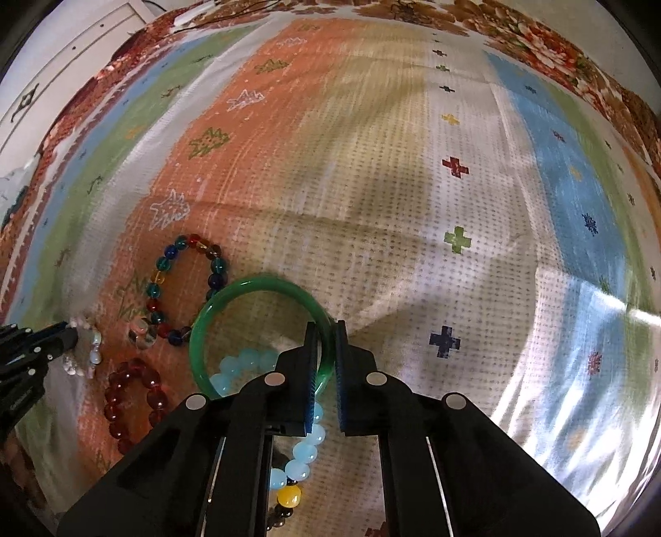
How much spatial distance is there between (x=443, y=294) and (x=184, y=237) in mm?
156

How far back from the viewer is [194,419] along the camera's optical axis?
5.3 centimetres

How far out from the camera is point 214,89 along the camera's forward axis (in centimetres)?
20.5

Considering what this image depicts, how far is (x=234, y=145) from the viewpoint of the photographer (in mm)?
168

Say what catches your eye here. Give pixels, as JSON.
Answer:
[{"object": "white cabinet", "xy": [62, 74]}, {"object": "light blue bead bracelet", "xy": [308, 448]}, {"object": "multicolour glass bead bracelet", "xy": [186, 285]}, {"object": "green bangle", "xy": [231, 298]}]

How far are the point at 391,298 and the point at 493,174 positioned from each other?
4.70 inches

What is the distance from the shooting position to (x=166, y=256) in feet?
0.455

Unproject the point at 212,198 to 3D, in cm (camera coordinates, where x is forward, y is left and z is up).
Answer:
(15.2, 7.8, 4.8)

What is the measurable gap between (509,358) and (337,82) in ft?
0.825

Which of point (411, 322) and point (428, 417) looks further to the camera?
point (411, 322)

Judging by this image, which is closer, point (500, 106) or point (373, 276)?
point (373, 276)

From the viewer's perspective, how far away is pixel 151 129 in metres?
0.193

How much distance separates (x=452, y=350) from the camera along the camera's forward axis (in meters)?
0.110

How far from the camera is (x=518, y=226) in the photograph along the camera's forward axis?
127 mm

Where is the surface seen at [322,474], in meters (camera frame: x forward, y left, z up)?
(0.096, 0.003, -0.101)

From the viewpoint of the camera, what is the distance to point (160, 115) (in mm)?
201

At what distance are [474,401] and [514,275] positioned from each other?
0.073m

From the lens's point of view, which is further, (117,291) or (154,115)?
(154,115)
